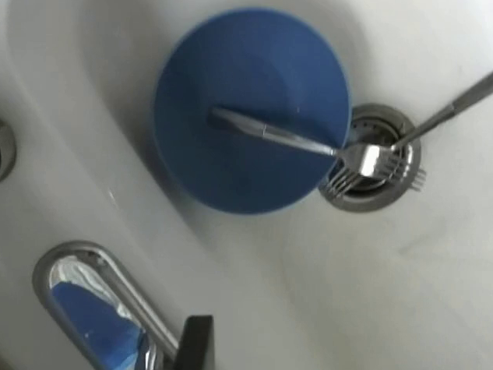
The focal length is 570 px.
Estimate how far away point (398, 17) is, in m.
0.53
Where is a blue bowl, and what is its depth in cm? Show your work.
Location: (252, 63)
Opposite edges: (204, 202), (298, 19)
Size in the image = sqrt((298 - 204)^2 + (202 - 19)^2) = 206 px
Actual size ≈ 17.4 cm
Depth = focal length * actual size / size in the image = 570 * 17.4 / 206 = 48.1 cm
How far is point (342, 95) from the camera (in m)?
0.49
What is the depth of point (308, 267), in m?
0.62
